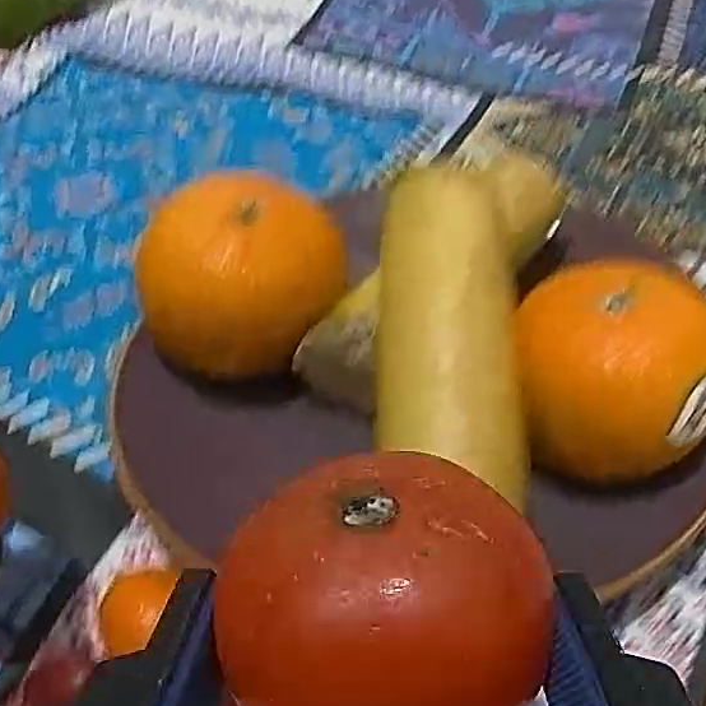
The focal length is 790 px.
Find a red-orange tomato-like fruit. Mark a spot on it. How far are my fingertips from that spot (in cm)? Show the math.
Where the fingertips would meet: at (383, 621), depth: about 12.9 cm
Red-orange tomato-like fruit: at (382, 597), depth: about 9.5 cm
Forward = object depth - fingertip depth = 9.5 - 12.9 = -3.4 cm
Right of the fingertips: about 0.0 cm
Down from the fingertips: about -1.3 cm
Straight-line distance = sqrt(forward^2 + right^2 + down^2) = sqrt((-3.4)^2 + 0.0^2 + (-1.3)^2) = 3.6 cm
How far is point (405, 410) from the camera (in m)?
0.181
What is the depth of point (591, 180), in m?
0.338
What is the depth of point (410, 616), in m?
0.094
